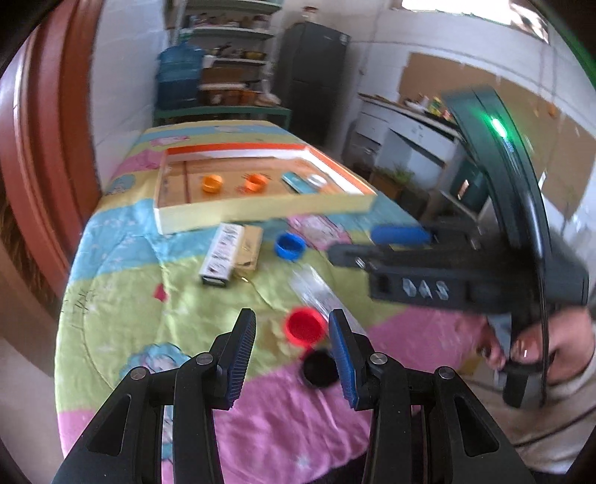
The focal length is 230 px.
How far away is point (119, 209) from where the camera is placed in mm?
242

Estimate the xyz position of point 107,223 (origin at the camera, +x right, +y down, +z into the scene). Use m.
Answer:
(-0.233, -0.039, 0.217)

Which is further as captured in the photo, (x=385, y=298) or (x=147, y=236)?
(x=147, y=236)

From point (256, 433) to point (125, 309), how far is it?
0.14 meters

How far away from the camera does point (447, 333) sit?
0.19 metres

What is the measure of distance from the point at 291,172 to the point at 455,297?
33.0 cm

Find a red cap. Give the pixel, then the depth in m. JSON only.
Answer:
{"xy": [306, 327], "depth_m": 0.169}

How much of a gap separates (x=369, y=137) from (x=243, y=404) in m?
1.77

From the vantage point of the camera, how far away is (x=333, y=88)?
2.00 meters

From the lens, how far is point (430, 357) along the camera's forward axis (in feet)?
0.54

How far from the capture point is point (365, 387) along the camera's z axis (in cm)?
6.7

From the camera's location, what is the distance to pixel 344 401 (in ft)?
0.43

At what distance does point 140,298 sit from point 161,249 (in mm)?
62

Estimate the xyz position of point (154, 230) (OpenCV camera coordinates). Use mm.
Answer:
(-156, -28, 224)

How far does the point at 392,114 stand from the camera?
1.21 m

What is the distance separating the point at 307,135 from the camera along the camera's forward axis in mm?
2308

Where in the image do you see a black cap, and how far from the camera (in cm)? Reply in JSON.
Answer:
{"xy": [319, 369], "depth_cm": 14.3}

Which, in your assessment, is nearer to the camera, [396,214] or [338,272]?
[338,272]

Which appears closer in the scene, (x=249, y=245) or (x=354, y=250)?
(x=354, y=250)
